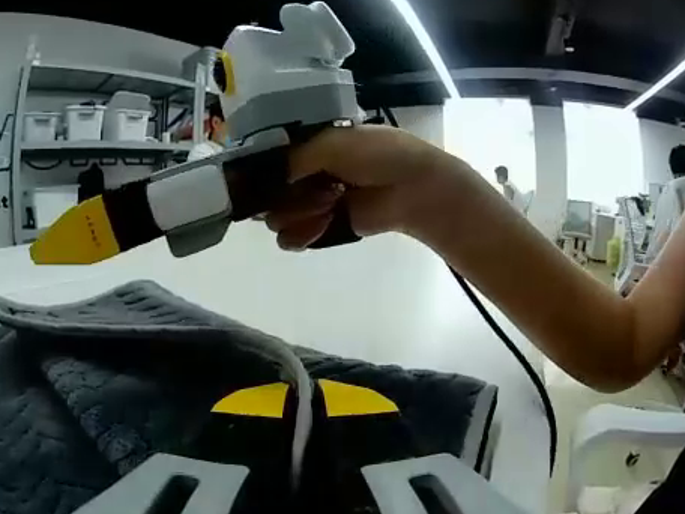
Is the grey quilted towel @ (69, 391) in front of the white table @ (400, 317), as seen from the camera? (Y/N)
Y
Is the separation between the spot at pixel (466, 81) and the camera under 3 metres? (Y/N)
N
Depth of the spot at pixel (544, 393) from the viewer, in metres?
approx. 0.171 metres
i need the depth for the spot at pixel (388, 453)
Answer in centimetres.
approx. 6.6 centimetres
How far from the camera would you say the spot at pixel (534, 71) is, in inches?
approx. 147.5 inches
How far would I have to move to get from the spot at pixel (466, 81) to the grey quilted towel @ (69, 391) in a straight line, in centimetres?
approx. 592.2 centimetres
